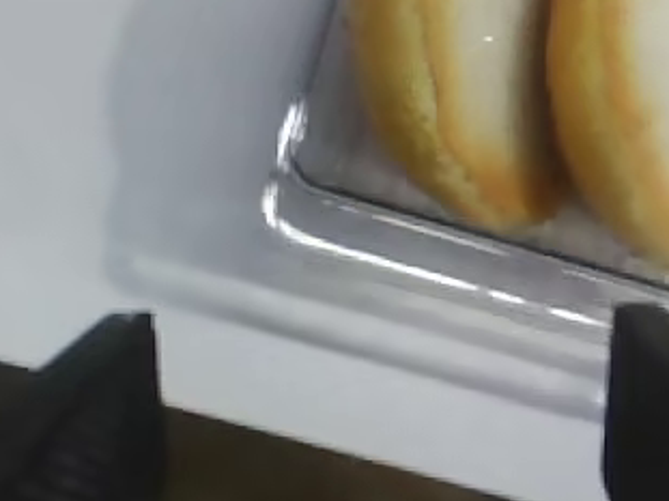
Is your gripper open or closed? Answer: Your gripper is open, with its two dark fingers spread apart.
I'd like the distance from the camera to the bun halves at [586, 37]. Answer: around 20.6 cm
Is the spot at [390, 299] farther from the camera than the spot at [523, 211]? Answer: yes
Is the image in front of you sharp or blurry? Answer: It is somewhat blurry, with soft edges and little fine detail.
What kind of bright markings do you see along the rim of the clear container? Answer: Shiny white streaks of reflected light
